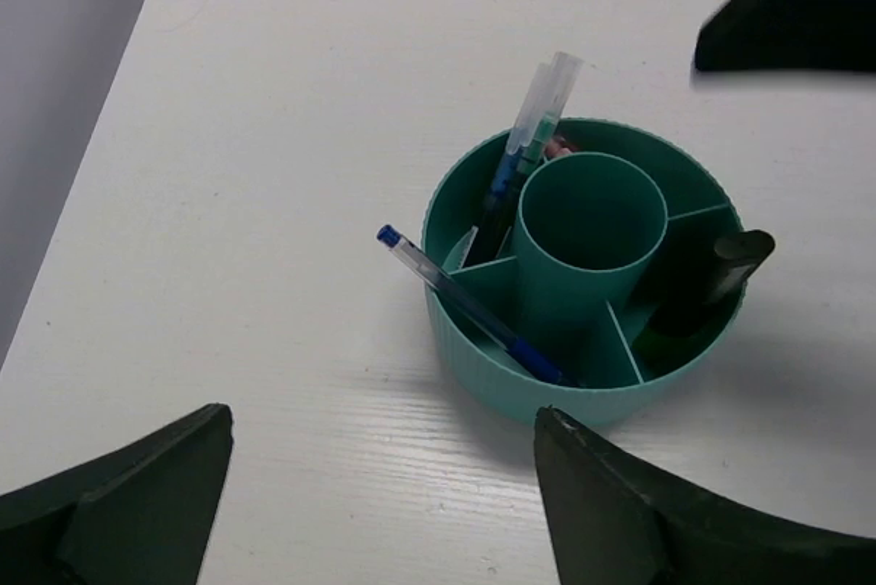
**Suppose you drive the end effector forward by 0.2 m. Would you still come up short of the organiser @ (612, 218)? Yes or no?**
no

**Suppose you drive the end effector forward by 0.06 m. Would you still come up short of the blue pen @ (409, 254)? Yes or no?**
yes

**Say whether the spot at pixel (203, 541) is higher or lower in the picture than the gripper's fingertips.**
lower

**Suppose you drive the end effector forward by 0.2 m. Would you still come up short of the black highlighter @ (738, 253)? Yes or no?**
no

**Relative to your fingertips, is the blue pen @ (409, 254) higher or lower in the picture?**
higher

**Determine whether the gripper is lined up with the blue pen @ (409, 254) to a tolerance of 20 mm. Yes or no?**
no

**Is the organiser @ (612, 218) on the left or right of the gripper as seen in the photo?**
right

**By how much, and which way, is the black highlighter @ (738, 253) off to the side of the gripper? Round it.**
14 cm right

